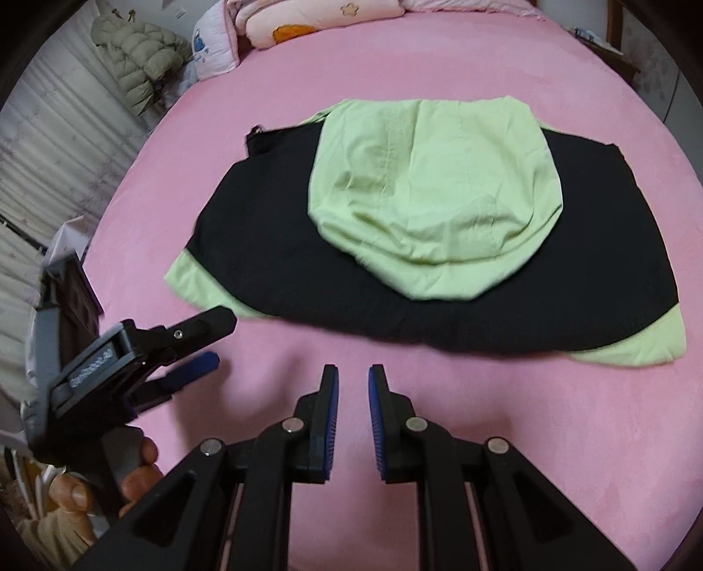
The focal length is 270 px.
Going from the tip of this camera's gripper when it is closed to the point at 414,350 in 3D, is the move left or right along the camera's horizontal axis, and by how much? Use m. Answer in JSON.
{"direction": "right", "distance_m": 0.055}

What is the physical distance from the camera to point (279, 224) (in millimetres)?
299

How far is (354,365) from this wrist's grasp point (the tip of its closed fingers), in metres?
0.12

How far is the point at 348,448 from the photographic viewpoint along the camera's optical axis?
22.2cm

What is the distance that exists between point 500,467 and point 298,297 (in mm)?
229

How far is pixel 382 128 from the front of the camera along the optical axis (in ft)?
0.83

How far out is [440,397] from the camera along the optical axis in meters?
0.22

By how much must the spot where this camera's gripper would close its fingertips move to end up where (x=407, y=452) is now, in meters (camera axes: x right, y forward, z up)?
(0.016, -0.058, -0.010)

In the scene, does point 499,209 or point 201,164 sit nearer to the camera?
point 499,209

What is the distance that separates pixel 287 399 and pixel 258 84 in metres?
0.81

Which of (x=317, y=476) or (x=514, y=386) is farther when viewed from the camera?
(x=514, y=386)

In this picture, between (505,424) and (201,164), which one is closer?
(505,424)

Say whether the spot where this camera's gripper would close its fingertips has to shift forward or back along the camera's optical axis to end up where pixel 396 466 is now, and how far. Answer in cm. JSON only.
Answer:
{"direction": "back", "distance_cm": 6.3}

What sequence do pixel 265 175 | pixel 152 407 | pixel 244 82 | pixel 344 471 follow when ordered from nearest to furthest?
pixel 152 407
pixel 344 471
pixel 265 175
pixel 244 82

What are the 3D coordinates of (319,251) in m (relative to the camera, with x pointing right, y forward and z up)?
(-0.033, 0.271, 0.050)

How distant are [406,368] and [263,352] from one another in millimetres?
148

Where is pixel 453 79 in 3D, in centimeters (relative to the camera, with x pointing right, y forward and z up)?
(18.7, 34.6, 40.7)

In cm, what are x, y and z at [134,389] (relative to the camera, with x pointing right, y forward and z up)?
(-15.9, 14.0, -6.6)

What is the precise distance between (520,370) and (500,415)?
0.04 meters

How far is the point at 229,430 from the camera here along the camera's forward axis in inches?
9.83

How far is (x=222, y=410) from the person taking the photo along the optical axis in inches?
10.15

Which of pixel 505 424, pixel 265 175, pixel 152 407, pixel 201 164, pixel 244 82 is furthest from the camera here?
pixel 244 82

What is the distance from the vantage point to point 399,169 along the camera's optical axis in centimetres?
25.3

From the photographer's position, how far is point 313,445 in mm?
73

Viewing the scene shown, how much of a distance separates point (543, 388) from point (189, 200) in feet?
1.98

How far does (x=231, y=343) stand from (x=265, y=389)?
70mm

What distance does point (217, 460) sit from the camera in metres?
0.06
